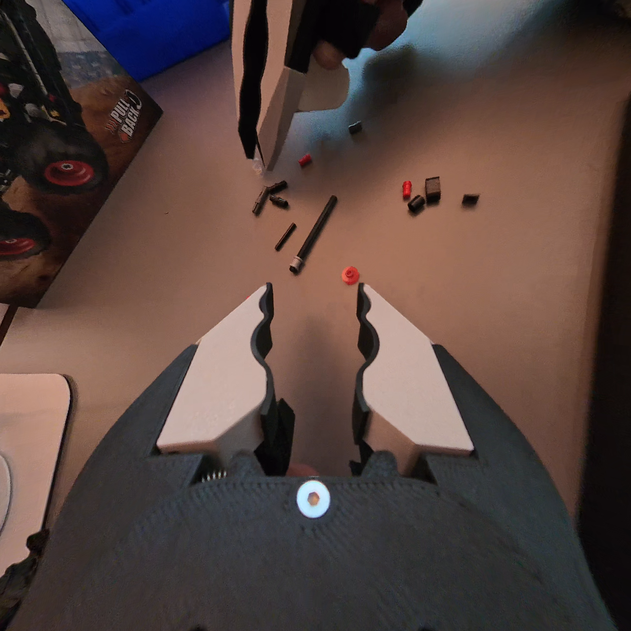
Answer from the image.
Question: What's the distance from my viewpoint to the table at pixel (136, 273)? Round it.
Answer: roughly 25 centimetres

Question: Okay, how far behind point (232, 450) does point (185, 269) sit? Round it.
Answer: roughly 16 centimetres

Question: What's the distance from my viewpoint to the red pin at pixel (406, 189)? Round it.
Answer: roughly 17 centimetres

Question: closer one? point (216, 232) / point (610, 245)
Answer: point (610, 245)

Question: Is point (83, 388) set back farther from the camera than point (543, 235)?
Answer: yes

Question: what is distance of point (478, 454) to the camera
Round it.
Answer: roughly 6 centimetres

